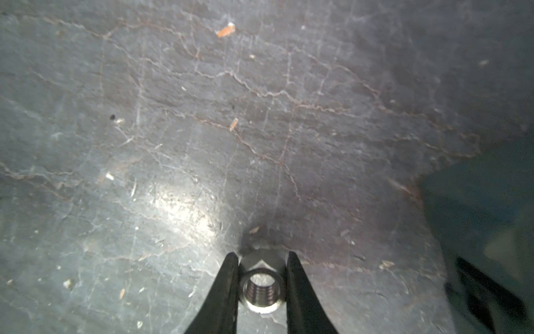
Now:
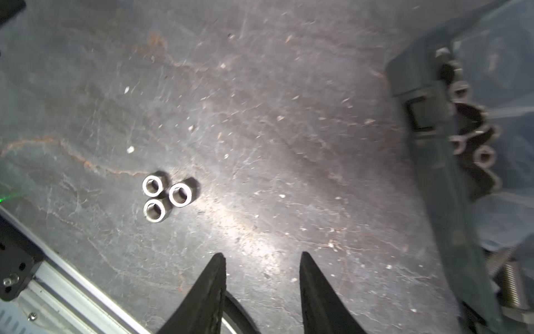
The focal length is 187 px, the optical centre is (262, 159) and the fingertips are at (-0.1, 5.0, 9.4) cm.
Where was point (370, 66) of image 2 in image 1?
[389, 175]
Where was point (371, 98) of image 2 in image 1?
[390, 228]
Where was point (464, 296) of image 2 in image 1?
out of view
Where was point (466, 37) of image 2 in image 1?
out of view
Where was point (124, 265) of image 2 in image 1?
out of view
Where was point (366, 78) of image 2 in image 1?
[383, 194]
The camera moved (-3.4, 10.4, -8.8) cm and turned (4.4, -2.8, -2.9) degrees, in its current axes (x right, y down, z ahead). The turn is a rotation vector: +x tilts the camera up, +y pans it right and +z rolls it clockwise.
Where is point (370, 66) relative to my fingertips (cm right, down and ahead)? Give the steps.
Same point in image 1: (389, 175)
Lens distortion: small
Without the rotation = (389, 175) rotated by (-4.4, 2.8, 2.9) degrees = (403, 197)
Disparity in y = 197 - 66 = 131 px
Pixels from centre = 197 - 159 = 38 px
Depth = (focal length × move down - pixels from centre × move ahead) / disparity = (187 × 10.4 - 38 × (-8.8)) / 131 = (1944.8 - (-334.4)) / 131 = 2279.2 / 131 = 17.4 cm
Right of the camera ≈ 10.1 cm
Down from the camera ≈ -8.1 cm
From the fingertips = (right, down, depth) - fingertips = (10.1, -8.1, 17.4) - (-0.1, 5.0, 9.4) = (10.2, -13.1, 8.0) cm
Between the fingers? no
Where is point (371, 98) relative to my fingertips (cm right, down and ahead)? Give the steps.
Same point in image 1: (390, 228)
Lens distortion: small
Without the rotation = (390, 228) rotated by (-4.4, 2.8, 2.9) degrees = (404, 255)
Disparity in y = 255 - 98 = 157 px
Pixels from centre = 255 - 159 = 96 px
Depth = (focal length × move down - pixels from centre × move ahead) / disparity = (187 × 10.4 - 96 × (-8.8)) / 157 = (1944.8 - (-844.8)) / 157 = 2789.6 / 157 = 17.8 cm
Right of the camera ≈ 10.5 cm
Down from the camera ≈ -5.5 cm
From the fingertips = (right, down, depth) - fingertips = (10.5, -5.5, 17.8) - (-0.1, 5.0, 9.4) = (10.6, -10.5, 8.4) cm
Between the fingers? no
